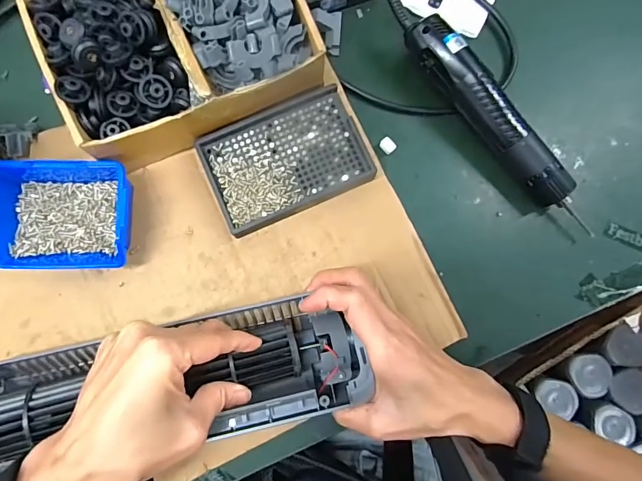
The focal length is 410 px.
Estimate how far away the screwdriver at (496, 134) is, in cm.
36.7
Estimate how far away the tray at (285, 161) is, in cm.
36.5
